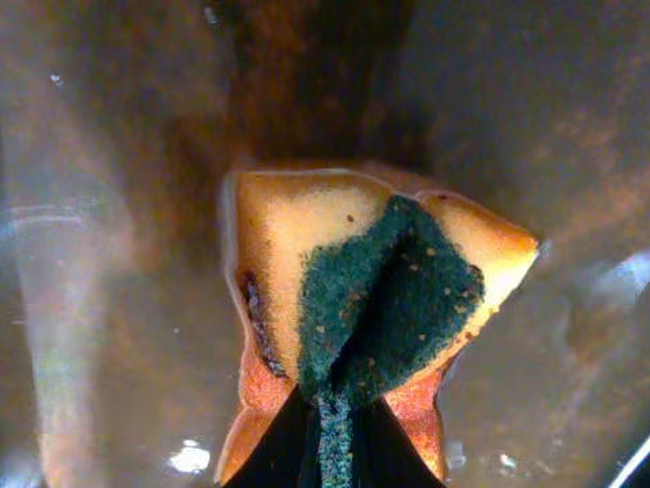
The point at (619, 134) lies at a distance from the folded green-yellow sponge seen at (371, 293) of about 2 inches.
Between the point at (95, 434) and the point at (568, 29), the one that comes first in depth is the point at (568, 29).
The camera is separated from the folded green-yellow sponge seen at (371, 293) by 3 inches.
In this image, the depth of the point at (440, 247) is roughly 3 inches.
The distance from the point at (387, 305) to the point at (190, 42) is 2 inches.
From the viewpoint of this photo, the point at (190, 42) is 3 inches away.
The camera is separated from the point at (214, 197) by 3 inches.
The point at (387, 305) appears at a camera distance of 3 inches.
